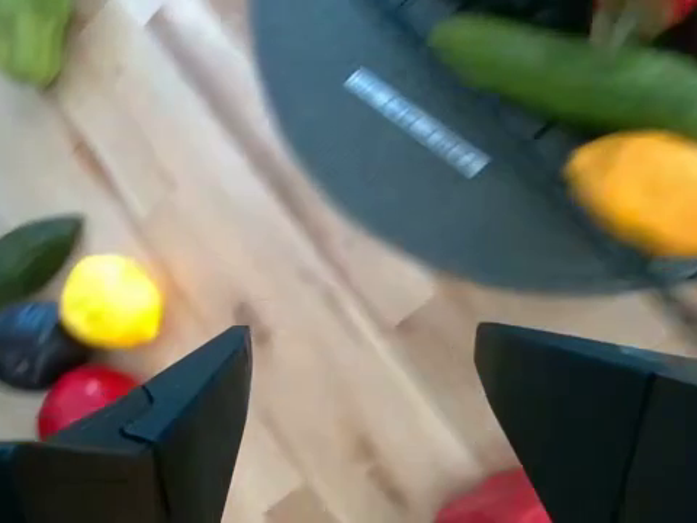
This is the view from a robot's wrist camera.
The distance between the lens and the mat seen at <401, 146> is 11.1 inches.
The distance between the lens and point <330, 329> is 11.4 inches.
The distance between the lens and point <341, 436> is 11.3 inches.
The distance between the lens and point <386, 218> is 11.2 inches.
The distance between the lens and point <215, 243> is 12.2 inches.
The distance between the lens and point <352, 77> is 11.4 inches.
Straight-line distance, the mat seen at <401, 146> to point <386, 218>: 1.7 inches.
Of the pair point <363, 340> and point <129, 34>, the one farther out is point <129, 34>.
